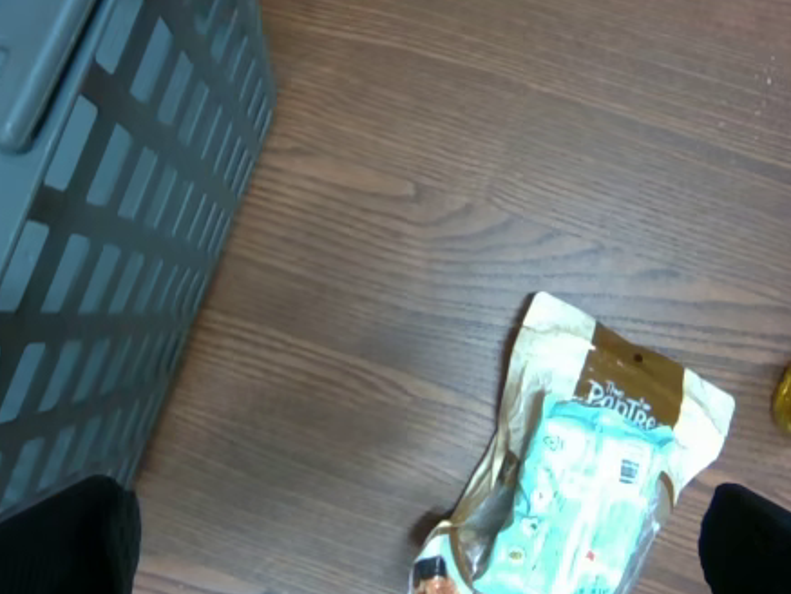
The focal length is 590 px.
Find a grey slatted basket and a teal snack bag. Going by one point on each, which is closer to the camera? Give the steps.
Grey slatted basket: pixel (9, 192), depth ≈ 14.0 cm
Teal snack bag: pixel (589, 484), depth ≈ 33.8 cm
Comparison: 14.0 < 33.8
Closer to the camera: grey slatted basket
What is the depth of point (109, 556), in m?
0.09
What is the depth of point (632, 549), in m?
0.34
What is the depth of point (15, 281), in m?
0.17
